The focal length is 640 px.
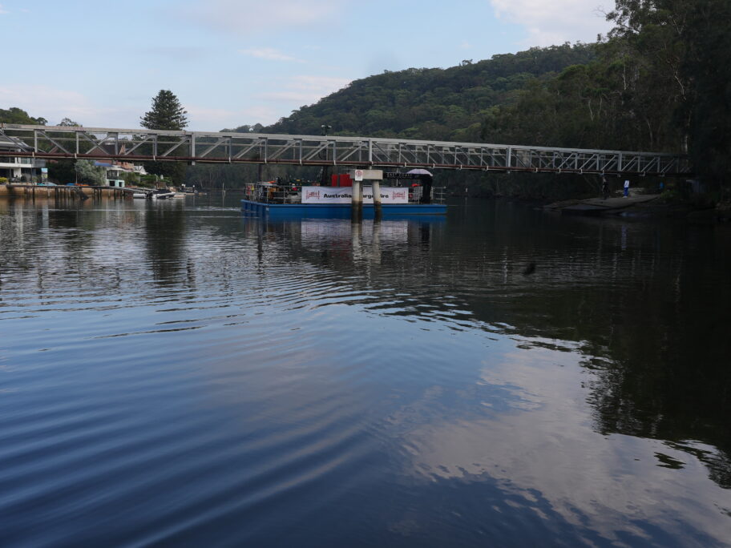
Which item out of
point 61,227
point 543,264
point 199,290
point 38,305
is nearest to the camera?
point 38,305

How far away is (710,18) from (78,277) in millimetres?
65345

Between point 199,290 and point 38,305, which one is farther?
point 199,290

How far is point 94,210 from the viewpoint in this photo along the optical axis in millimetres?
73942

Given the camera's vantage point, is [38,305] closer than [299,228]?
Yes

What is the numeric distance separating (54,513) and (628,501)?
5780 mm

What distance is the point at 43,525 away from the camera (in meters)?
5.82

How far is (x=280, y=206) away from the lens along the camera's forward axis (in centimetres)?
6652

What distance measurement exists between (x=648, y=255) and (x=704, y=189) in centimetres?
5106

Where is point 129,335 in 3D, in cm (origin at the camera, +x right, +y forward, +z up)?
(-494, 1330, -128)

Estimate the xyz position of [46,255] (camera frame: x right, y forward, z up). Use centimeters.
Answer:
(-1394, 2774, 79)

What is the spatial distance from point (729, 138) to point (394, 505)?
67323 mm

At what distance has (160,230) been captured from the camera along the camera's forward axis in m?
45.8

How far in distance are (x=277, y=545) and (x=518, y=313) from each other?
40.5 feet

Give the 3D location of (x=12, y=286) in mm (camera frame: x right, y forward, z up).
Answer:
(-10829, 19427, -378)

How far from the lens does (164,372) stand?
10.8 metres

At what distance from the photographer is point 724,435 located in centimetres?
870

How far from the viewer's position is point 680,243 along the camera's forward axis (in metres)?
40.1

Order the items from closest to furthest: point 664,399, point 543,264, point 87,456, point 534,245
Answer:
point 87,456 < point 664,399 < point 543,264 < point 534,245

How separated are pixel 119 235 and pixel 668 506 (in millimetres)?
38322

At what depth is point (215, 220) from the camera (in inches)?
2347

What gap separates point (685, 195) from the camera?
77.2 m

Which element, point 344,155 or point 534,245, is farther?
point 344,155
